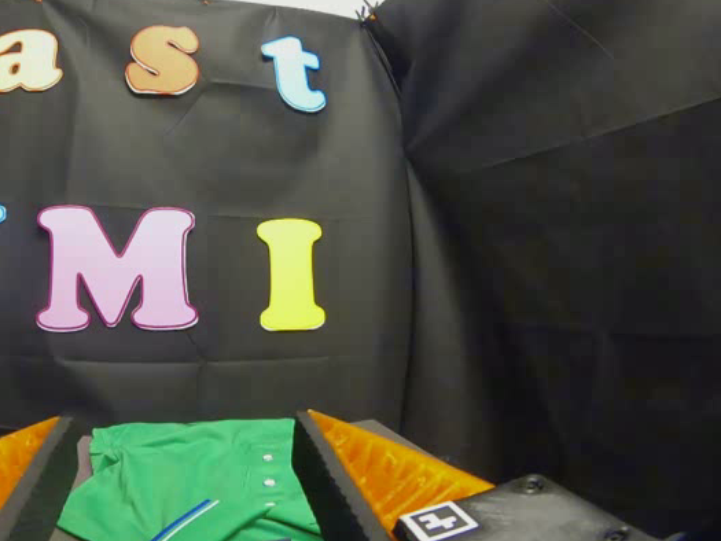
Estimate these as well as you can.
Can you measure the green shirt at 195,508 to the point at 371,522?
27.3 cm
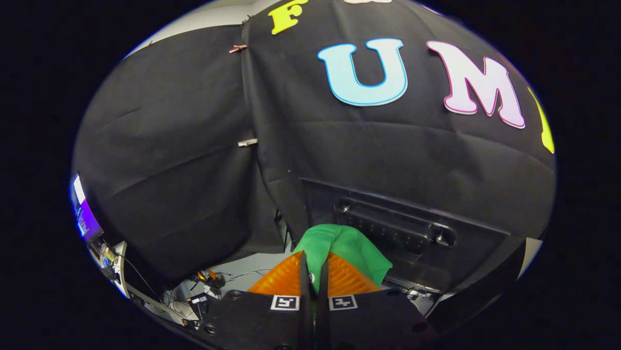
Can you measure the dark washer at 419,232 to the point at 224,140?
89.8 cm
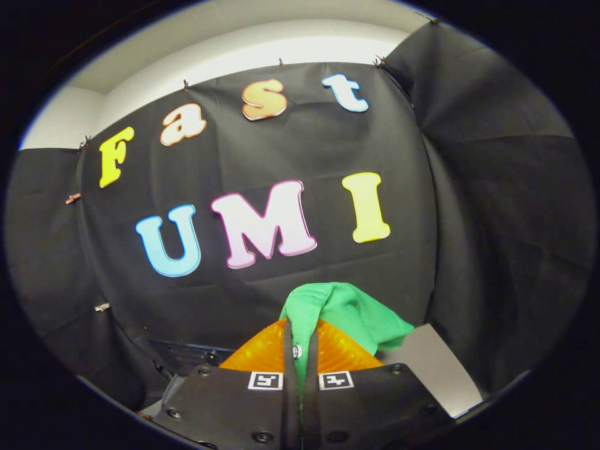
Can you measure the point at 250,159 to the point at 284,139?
16.0 cm
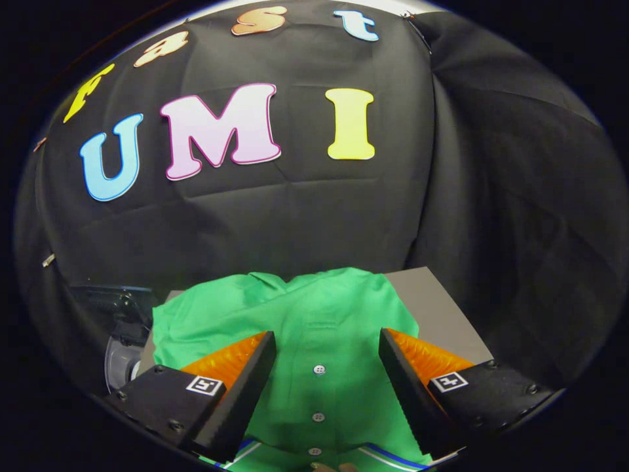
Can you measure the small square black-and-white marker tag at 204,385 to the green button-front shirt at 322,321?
12.8 cm
